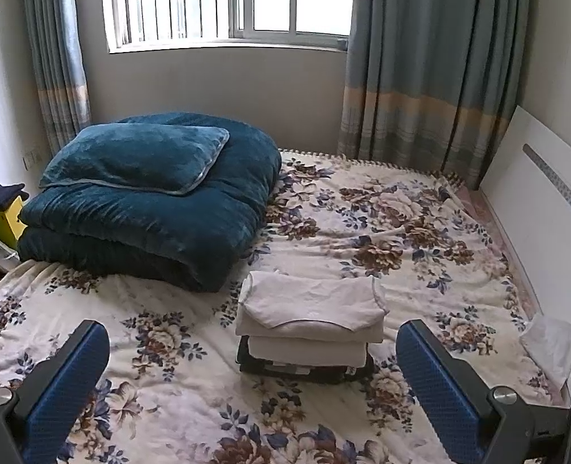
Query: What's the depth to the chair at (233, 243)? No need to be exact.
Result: I can't find the chair in this picture.
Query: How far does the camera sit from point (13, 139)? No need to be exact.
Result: It's roughly 165 centimeters from the lens.
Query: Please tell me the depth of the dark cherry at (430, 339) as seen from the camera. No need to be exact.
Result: I can't answer that: there isn't a dark cherry in the photo.
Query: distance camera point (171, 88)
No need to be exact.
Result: That's 177 centimeters.
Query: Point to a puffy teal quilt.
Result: (158, 204)
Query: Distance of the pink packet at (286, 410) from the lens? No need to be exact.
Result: I can't find the pink packet in this picture.
